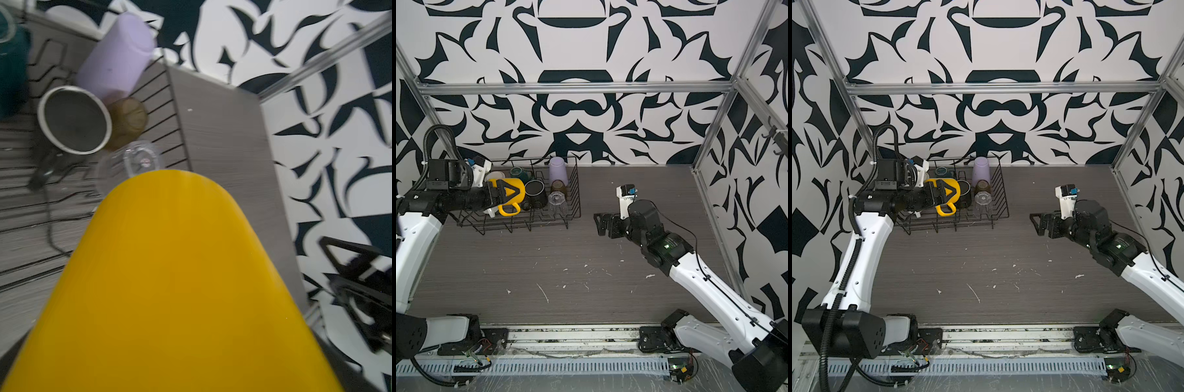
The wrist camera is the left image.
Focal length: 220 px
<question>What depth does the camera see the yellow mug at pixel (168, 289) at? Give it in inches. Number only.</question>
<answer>2.3</answer>
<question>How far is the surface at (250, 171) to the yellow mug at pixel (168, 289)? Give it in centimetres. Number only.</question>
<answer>69.7</answer>
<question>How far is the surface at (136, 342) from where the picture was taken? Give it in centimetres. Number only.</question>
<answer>5.0</answer>
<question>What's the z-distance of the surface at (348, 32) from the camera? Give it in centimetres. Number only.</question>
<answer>69.8</answer>
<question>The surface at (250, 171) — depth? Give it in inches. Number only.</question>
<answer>28.6</answer>
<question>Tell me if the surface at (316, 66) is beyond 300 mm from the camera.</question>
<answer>Yes.</answer>
